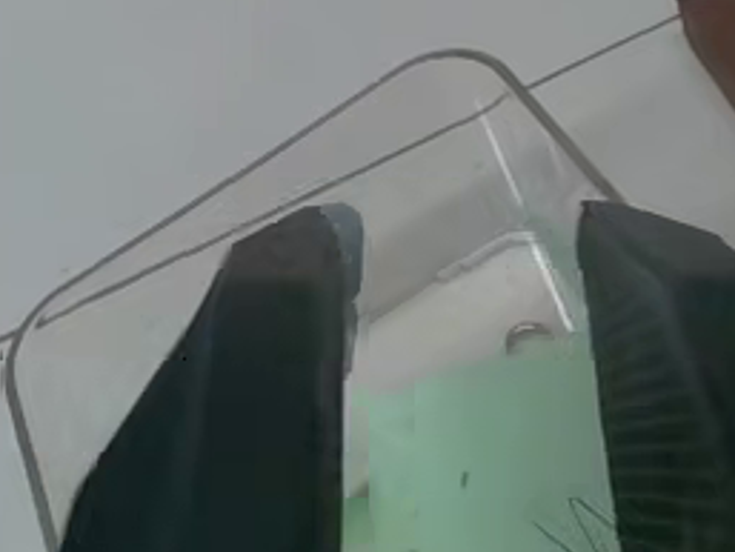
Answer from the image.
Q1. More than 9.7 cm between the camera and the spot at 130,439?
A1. no

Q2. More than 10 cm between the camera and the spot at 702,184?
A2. yes

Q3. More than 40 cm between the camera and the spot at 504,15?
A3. no

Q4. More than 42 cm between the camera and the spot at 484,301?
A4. no

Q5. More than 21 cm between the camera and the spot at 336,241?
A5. no

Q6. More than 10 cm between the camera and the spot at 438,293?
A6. yes

